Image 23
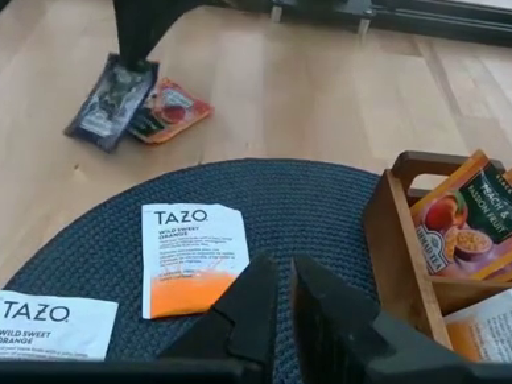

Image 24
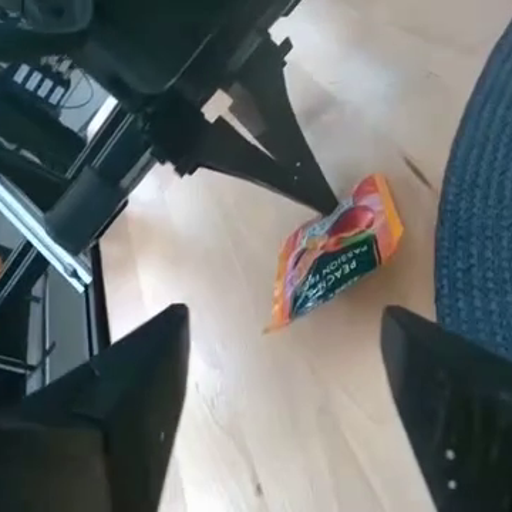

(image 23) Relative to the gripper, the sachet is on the left.
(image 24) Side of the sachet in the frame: right.
